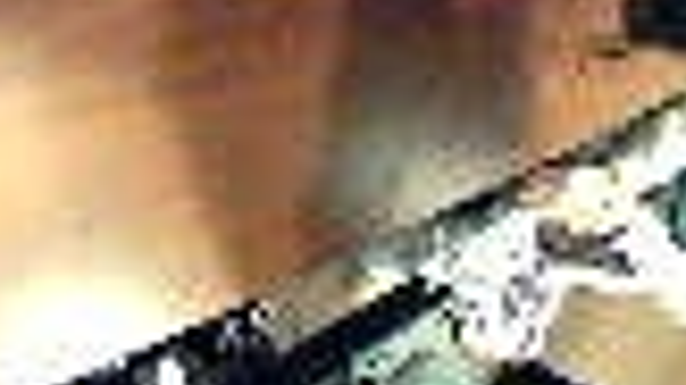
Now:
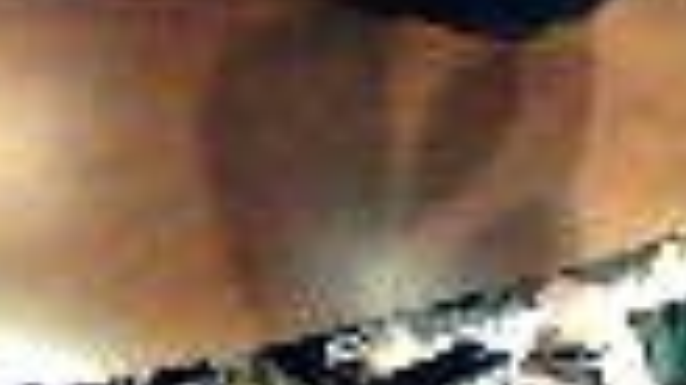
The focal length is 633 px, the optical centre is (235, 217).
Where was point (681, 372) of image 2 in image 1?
out of view
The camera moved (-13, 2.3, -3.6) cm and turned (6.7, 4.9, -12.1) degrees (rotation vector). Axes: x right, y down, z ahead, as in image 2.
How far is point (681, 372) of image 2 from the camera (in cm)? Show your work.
In image 1: out of view, so can't triangulate
Estimated depth: about 107.3 cm
